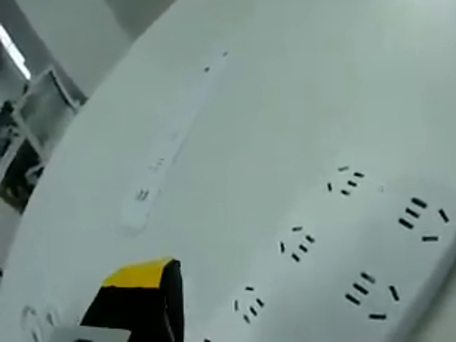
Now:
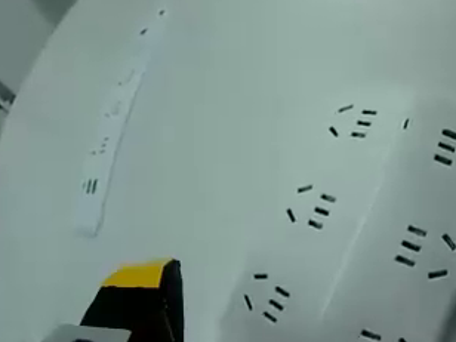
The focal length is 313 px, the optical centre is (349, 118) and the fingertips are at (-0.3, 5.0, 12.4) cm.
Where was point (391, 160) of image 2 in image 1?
[363, 218]
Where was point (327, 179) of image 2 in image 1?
[314, 224]
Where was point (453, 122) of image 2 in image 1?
[423, 192]
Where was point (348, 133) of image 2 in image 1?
[339, 190]
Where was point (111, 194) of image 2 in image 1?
[159, 204]
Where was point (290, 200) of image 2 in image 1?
[285, 236]
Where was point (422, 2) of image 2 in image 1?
[446, 70]
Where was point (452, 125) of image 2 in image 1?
[422, 195]
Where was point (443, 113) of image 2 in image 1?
[415, 184]
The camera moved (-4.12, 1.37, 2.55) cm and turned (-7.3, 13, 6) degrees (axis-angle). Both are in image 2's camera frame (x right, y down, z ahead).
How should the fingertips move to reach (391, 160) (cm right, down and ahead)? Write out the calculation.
In image 1: (363, 218)
Lens distortion: small
Without the rotation = (363, 218) rotated by (7.3, -13, -6) degrees = (300, 178)
Disparity in x = 300 - 391 = -91 px
Pixels from centre = 300 - 349 = -49 px
Depth = (focal length * move right - pixels from centre * move ahead) / disparity = (313 * (-4.12) - (-49) * 2.55) / (-91) = (-1289.56 - (-124.95)) / (-91) = -1164.61 / (-91) = 12.8 cm
Right of the camera = (x - centre x) * depth / focal length = (391 - 349) * 12.8 / 313 = 1.7 cm
Down from the camera = (y - centre y) * depth / focal length = (160 - 118) * 12.8 / 313 = 1.7 cm
From the fingertips = (right, down, depth) - fingertips = (1.7, 1.7, 12.8) - (-0.3, 5.0, 12.4) = (2.0, -3.3, 0.4) cm
Is that point where the fingertips would close? no
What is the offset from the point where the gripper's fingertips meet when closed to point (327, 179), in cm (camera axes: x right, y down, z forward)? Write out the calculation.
In image 1: (314, 224)
Lens distortion: small
Without the rotation = (314, 224) rotated by (7.3, -13, -6) degrees = (251, 192)
Disparity in x = 251 - 327 = -76 px
Pixels from centre = 251 - 349 = -98 px
Depth = (focal length * move right - pixels from centre * move ahead) / disparity = (313 * (-4.12) - (-98) * 2.55) / (-76) = (-1289.56 - (-249.9)) / (-76) = -1039.66 / (-76) = 13.7 cm
Right of the camera = (x - centre x) * depth / focal length = (327 - 349) * 13.7 / 313 = -1.0 cm
Down from the camera = (y - centre y) * depth / focal length = (179 - 118) * 13.7 / 313 = 2.7 cm
From the fingertips = (right, down, depth) - fingertips = (-1.0, 2.7, 13.7) - (-0.3, 5.0, 12.4) = (-0.7, -2.3, 1.3) cm
Is that point where the fingertips would close? no
